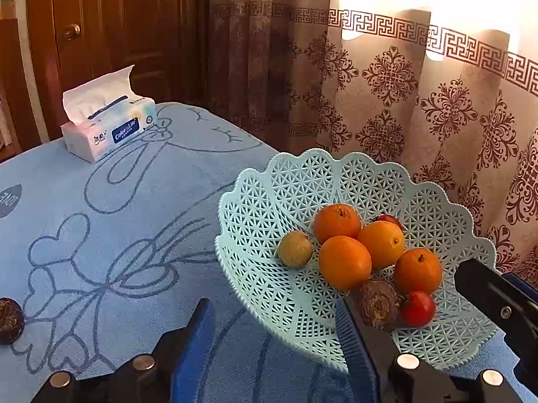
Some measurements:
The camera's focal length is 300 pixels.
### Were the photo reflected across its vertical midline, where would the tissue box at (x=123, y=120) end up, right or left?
right

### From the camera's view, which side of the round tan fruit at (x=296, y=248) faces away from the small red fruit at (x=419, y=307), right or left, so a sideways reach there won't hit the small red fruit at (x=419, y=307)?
left

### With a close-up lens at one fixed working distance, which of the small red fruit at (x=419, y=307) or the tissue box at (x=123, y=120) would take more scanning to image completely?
the tissue box

